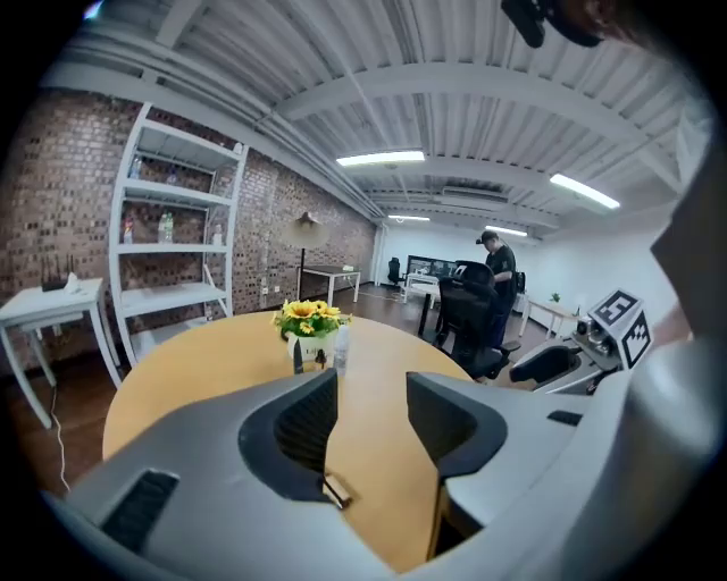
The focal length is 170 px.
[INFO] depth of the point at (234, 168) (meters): 1.56
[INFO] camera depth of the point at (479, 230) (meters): 4.74
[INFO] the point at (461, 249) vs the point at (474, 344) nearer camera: point at (474, 344)
